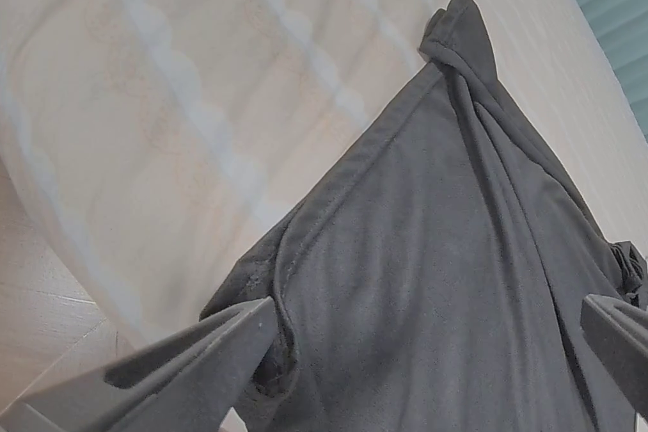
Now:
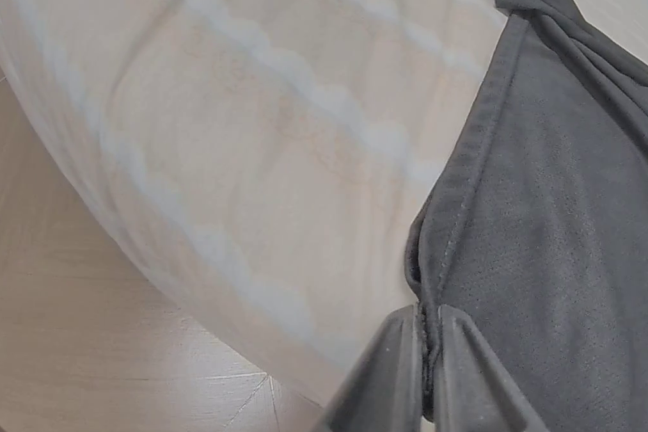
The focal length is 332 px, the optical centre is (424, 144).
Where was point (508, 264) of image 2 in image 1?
[313, 311]
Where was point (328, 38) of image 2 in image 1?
[229, 50]
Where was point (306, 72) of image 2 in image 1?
[194, 84]
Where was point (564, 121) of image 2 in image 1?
[426, 188]
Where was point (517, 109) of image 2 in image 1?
[383, 168]
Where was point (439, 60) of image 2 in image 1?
[330, 99]
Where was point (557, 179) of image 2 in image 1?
[391, 244]
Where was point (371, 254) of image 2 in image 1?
[198, 274]
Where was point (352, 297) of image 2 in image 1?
[175, 305]
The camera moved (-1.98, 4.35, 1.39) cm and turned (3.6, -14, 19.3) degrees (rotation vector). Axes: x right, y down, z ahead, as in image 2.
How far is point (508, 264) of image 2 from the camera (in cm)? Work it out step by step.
Same point in image 1: (313, 311)
Lens distortion: too large to triangulate
Depth ~ 12.0 cm
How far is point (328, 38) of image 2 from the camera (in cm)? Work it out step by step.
Same point in image 1: (229, 50)
Lens distortion: too large to triangulate
Depth ~ 15.6 cm
